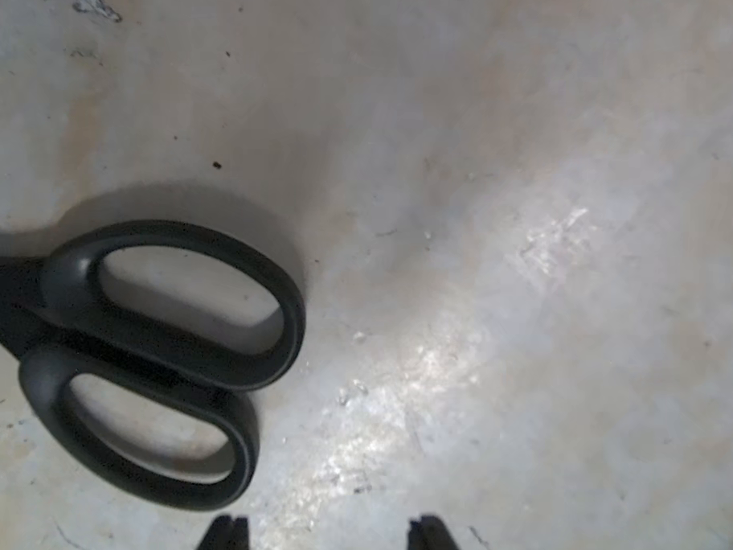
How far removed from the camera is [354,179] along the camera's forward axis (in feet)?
0.43

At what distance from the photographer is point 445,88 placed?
0.13m

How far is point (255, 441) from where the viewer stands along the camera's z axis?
145 mm

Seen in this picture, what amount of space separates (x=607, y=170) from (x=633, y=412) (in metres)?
0.06

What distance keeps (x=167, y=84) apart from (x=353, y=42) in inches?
1.73

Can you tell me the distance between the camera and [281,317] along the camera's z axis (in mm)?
135

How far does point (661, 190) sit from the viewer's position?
0.14 meters

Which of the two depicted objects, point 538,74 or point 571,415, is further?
point 571,415

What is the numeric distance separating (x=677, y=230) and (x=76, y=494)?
0.17 m

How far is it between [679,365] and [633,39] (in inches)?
3.02

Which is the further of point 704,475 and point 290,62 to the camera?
point 704,475

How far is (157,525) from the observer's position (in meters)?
0.15

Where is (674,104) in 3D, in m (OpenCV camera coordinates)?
(0.069, -0.037, 0.131)

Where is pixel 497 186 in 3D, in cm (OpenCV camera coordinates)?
(3.0, -2.0, 13.3)

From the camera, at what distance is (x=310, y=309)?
139 millimetres

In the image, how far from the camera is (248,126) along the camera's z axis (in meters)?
0.12

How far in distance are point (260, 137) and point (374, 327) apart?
53mm

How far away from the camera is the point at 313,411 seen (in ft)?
0.48

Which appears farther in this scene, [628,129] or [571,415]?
[571,415]

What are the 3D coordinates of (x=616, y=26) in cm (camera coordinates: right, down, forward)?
(5.5, -5.2, 12.5)

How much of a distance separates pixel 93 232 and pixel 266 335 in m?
0.05
